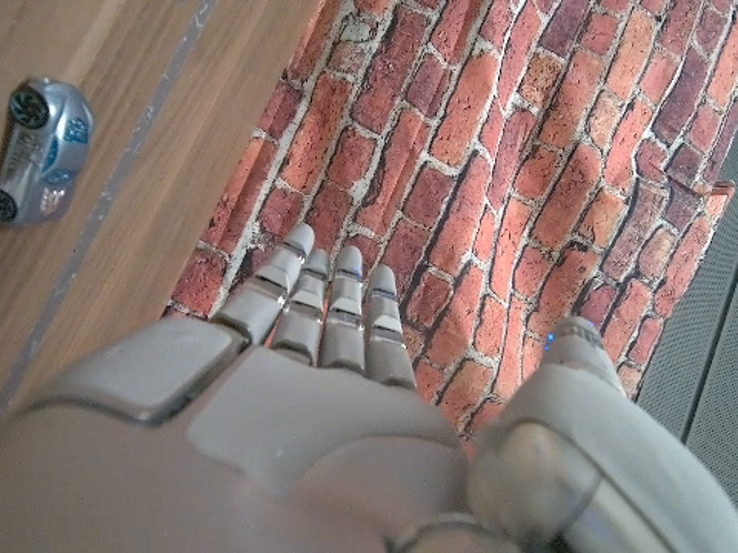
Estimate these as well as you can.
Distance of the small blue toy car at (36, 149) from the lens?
0.169 m
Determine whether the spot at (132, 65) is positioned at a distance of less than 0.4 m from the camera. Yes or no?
yes
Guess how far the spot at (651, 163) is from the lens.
0.656 m
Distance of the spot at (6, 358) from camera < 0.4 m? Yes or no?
yes
